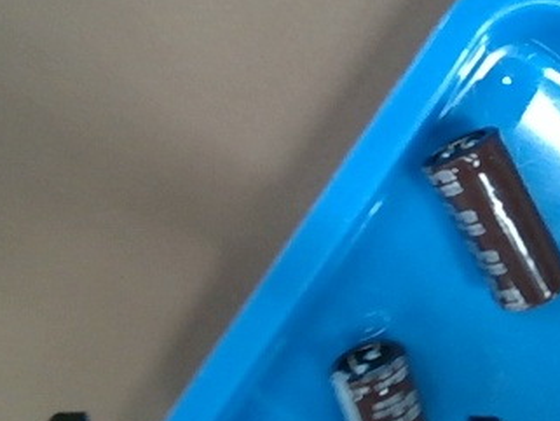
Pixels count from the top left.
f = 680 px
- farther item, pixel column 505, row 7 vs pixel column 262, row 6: Pixel column 262, row 6
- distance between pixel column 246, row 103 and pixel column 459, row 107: 7.8 centimeters
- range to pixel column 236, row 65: 24.9 centimeters
